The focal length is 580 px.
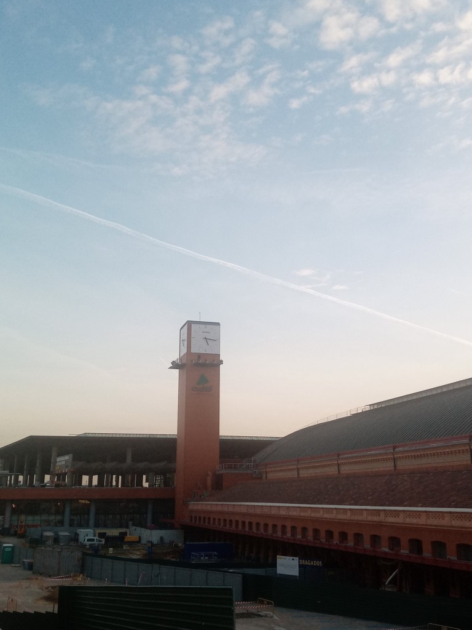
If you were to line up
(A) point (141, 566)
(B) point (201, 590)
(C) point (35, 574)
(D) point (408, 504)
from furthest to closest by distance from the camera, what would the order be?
(C) point (35, 574), (A) point (141, 566), (D) point (408, 504), (B) point (201, 590)

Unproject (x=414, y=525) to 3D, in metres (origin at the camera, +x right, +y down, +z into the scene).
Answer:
(9.83, 11.56, 31.73)

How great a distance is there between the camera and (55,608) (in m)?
34.6

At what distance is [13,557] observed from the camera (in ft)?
187

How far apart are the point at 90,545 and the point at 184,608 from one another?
6022 centimetres

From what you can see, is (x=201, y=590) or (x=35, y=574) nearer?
(x=201, y=590)

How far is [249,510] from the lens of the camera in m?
55.0

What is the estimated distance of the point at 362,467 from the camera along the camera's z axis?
5266 cm

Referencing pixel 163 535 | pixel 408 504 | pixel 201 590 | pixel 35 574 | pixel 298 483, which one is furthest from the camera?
pixel 163 535

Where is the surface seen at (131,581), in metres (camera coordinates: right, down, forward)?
(-7.60, 19.27, 41.78)

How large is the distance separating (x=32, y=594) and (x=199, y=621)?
106ft

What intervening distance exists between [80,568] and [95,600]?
33.9m

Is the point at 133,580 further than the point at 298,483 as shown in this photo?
No

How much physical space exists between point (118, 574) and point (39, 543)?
2906 centimetres

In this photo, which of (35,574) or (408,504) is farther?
(35,574)

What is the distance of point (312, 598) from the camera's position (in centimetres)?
3281

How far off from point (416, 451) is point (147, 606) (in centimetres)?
3605

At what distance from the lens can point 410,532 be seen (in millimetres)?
32062

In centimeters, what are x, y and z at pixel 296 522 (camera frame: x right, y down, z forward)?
(476, 1627, 4534)

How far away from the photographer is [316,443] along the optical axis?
67438 millimetres

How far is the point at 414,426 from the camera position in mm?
51156

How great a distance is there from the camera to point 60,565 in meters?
47.1

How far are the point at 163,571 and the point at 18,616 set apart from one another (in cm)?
1918
